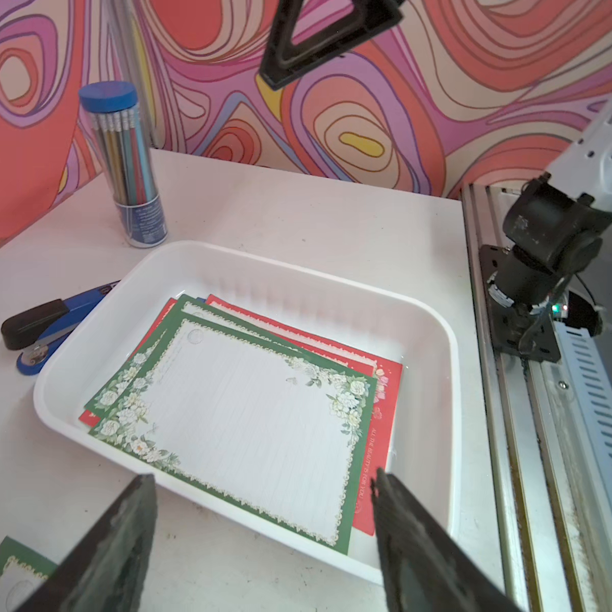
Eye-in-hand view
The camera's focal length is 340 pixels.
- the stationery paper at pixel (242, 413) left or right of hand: left
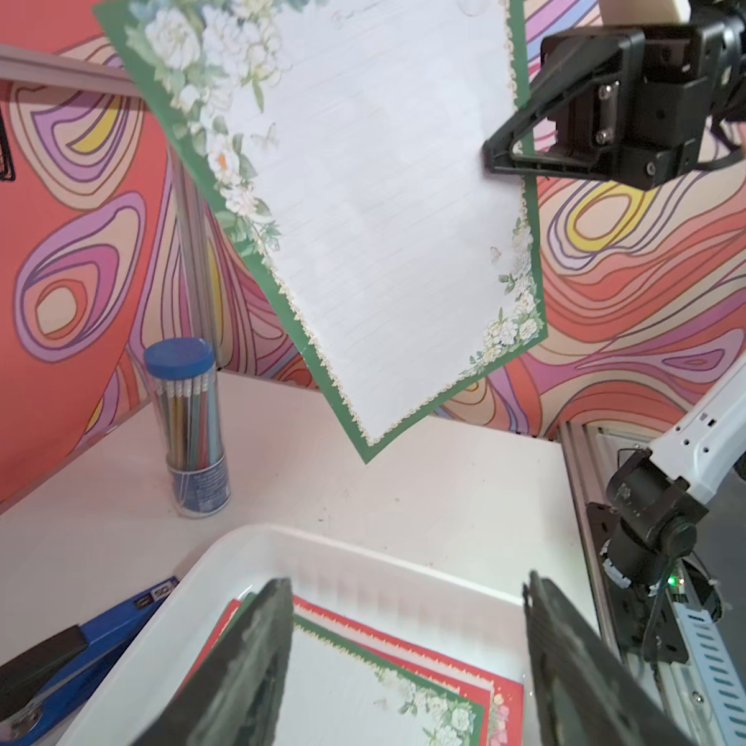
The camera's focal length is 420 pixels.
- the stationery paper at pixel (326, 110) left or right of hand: left
